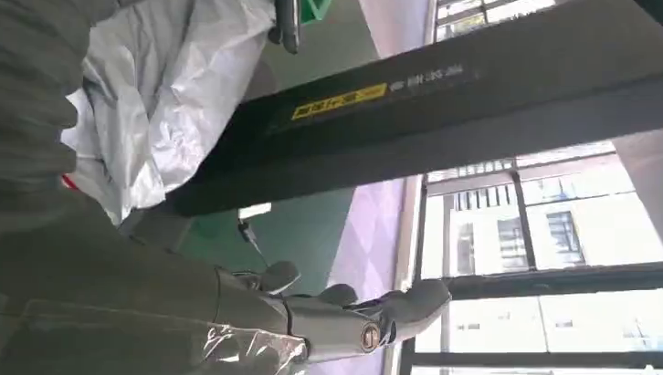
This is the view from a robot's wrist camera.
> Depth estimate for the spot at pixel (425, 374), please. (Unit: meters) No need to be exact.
2.72 meters
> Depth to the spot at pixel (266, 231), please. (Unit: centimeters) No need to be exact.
54 centimeters
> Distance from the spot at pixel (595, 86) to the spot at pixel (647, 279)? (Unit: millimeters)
3052 millimeters
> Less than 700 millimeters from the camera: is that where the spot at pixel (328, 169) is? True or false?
true
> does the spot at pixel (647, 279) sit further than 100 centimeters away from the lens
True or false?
true
